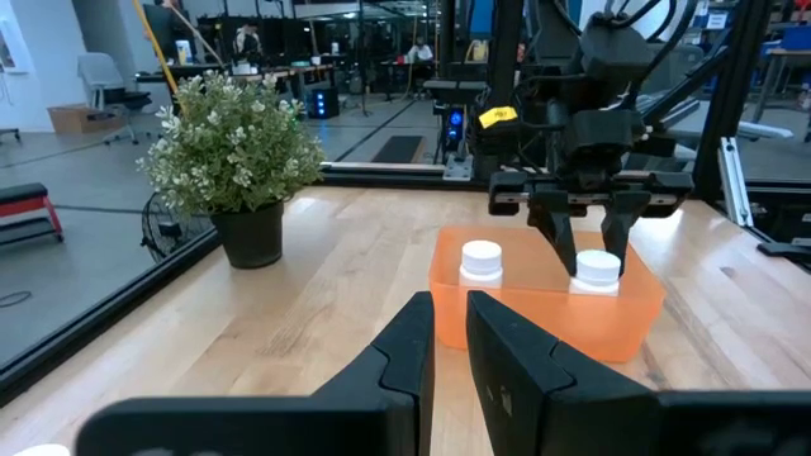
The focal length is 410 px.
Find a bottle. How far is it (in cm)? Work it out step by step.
Location: (596, 280)
Opposite edges: (577, 271), (618, 273)
Span in pixels = sqrt((618 - 577)**2 + (273 - 271)**2) = 41 px
True span ~ 3.2 cm
Distance = focal length * true span / span in pixels = 410 * 3.2 / 41 = 32.0 cm
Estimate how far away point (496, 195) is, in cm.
40.6
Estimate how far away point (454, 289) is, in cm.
32.6
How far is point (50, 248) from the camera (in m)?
2.13
